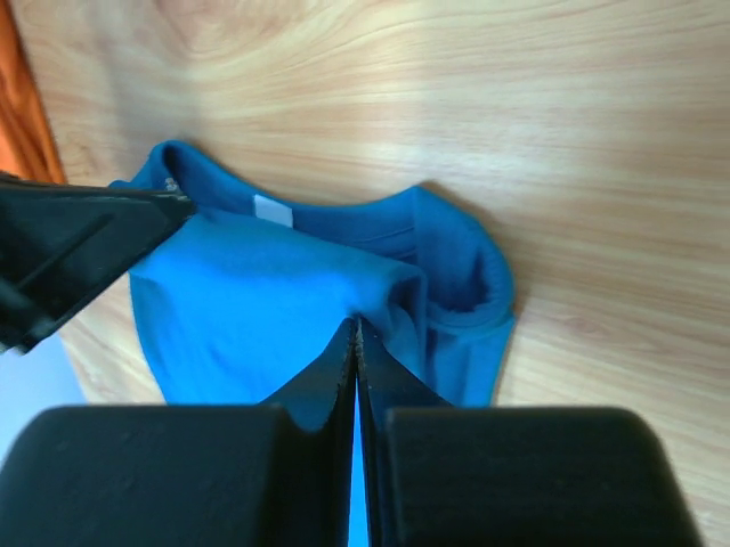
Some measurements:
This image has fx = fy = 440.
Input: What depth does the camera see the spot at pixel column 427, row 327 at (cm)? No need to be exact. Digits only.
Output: 16
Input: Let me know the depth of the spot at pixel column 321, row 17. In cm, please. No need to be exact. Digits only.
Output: 15
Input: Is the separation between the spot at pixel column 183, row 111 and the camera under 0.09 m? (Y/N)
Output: N
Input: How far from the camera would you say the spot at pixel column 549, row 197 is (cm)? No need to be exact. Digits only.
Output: 13
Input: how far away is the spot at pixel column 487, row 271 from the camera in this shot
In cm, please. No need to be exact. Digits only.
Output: 14
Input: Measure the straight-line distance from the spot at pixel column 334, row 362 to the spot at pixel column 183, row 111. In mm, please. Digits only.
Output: 181
